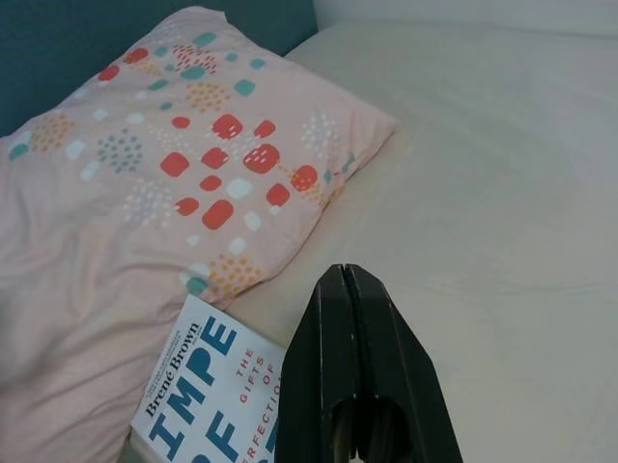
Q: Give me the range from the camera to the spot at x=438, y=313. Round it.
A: 0.40 m
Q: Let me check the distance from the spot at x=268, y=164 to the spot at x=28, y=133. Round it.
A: 0.29 m
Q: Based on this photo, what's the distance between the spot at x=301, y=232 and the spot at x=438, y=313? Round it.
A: 0.18 m
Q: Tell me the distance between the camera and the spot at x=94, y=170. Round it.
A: 0.44 m
